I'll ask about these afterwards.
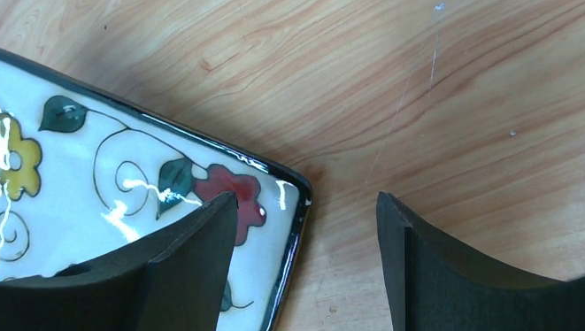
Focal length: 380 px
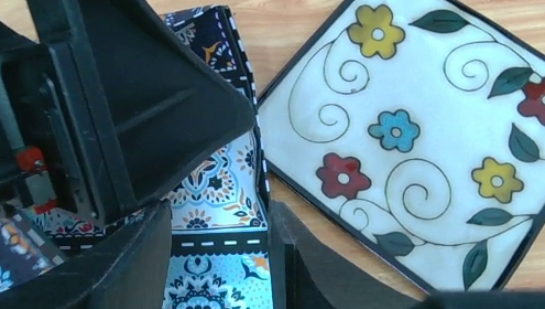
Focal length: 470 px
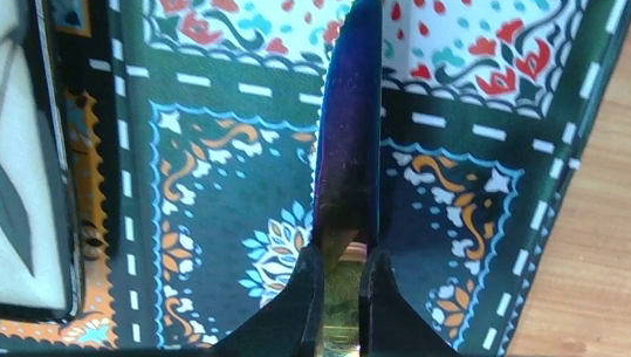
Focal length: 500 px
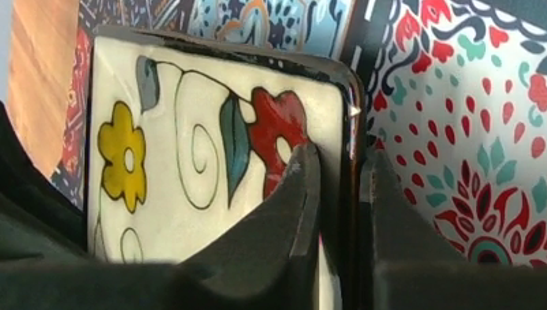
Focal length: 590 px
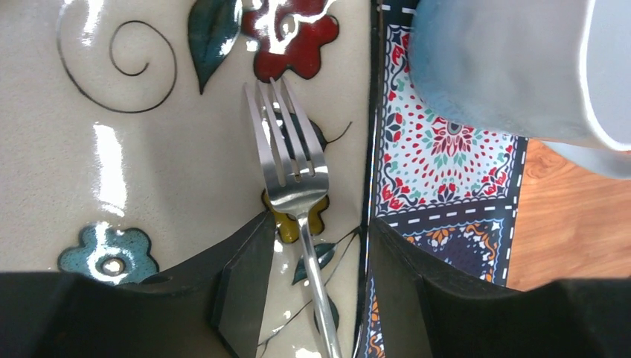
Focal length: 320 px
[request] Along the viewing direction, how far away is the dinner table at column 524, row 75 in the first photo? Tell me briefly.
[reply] The depth is 119 mm.
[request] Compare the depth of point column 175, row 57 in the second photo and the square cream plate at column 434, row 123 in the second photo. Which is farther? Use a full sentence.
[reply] That's the square cream plate at column 434, row 123 in the second photo.
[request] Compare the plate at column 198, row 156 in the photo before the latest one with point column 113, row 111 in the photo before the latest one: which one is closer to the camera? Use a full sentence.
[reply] That's the plate at column 198, row 156 in the photo before the latest one.
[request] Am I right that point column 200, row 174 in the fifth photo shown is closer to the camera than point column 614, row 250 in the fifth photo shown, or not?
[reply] yep
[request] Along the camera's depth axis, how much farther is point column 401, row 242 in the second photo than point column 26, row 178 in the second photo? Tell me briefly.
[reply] 205 mm.
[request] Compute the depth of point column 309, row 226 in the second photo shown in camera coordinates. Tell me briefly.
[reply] Looks like 348 mm.
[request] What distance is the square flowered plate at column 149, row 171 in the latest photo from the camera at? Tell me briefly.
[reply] 127 mm, roughly.
